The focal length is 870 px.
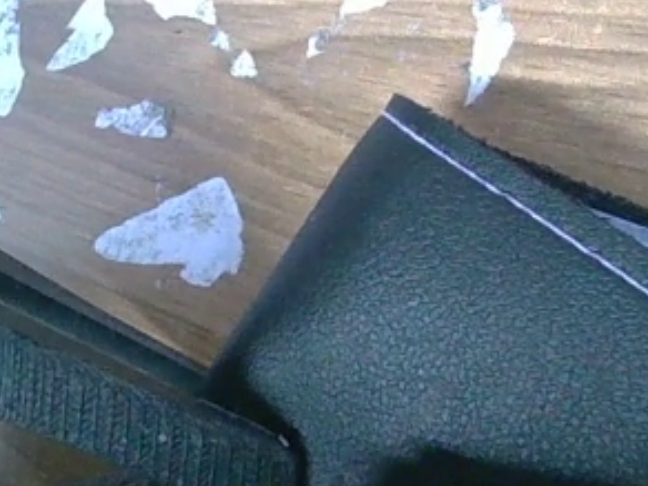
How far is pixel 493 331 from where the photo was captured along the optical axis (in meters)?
0.093

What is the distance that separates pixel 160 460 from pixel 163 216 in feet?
0.205

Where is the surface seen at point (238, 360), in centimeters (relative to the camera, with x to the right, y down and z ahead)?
(-1.1, 1.5, 11.3)

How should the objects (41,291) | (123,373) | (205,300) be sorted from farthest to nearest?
(205,300), (41,291), (123,373)

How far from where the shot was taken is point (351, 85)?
136 millimetres

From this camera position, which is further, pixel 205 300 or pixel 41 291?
pixel 205 300

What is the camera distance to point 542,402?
0.292 feet

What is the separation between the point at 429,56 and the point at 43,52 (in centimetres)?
9.1

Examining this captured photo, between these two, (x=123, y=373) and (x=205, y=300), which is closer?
(x=123, y=373)

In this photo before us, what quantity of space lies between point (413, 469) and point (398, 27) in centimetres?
6.9

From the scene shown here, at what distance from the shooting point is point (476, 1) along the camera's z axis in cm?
12.7

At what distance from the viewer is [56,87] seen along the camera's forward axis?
175 mm

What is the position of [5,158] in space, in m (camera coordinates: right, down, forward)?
(-0.066, -0.017, 0.179)

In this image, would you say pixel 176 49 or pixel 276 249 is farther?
pixel 176 49

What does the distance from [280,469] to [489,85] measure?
6.0 cm

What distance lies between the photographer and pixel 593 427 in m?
0.086

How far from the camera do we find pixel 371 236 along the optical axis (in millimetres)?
103

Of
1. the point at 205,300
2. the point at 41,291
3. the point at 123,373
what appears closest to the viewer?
the point at 123,373

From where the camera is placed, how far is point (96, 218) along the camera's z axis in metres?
0.161

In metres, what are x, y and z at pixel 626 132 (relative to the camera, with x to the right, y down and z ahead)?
(0.039, -0.014, 0.111)

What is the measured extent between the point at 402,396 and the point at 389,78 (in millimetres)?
54

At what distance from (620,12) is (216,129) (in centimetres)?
6.8

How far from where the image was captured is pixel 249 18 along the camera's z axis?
15.0 cm
